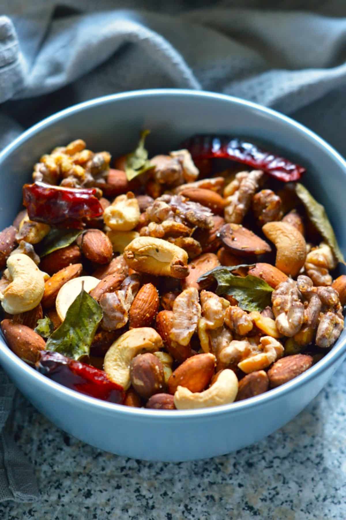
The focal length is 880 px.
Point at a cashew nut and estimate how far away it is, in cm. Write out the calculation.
Location: (156, 257)
Edges: (124, 249), (187, 265)
Apparent span = sqrt((187 - 124)^2 + (265 - 249)^2) = 65 px
Real span: about 2.3 cm
Distance from the camera = focal length * real span / apparent span = 880 * 2.3 / 65 = 31.1 cm
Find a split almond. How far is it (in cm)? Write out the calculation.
Location: (242, 241)
Edges: (220, 231), (269, 252)
Apparent span = sqrt((269 - 220)^2 + (252 - 231)^2) = 53 px
Real span: about 2.0 cm
Distance from the camera = focal length * real span / apparent span = 880 * 2.0 / 53 = 33.2 cm
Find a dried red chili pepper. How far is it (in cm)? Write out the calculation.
Location: (243, 155)
Edges: (184, 141), (303, 172)
Apparent span = sqrt((303 - 184)^2 + (172 - 141)^2) = 123 px
Real span: about 5.0 cm
Distance from the camera = focal length * real span / apparent span = 880 * 5.0 / 123 = 35.8 cm
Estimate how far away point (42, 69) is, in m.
0.390
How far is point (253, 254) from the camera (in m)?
0.329
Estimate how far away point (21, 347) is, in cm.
30.6
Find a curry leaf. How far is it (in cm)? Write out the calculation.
Location: (242, 287)
Edges: (206, 272), (270, 301)
Apparent span = sqrt((270 - 206)^2 + (301 - 272)^2) = 70 px
Real span: about 2.6 cm
Distance from the camera = focal length * real span / apparent span = 880 * 2.6 / 70 = 32.7 cm
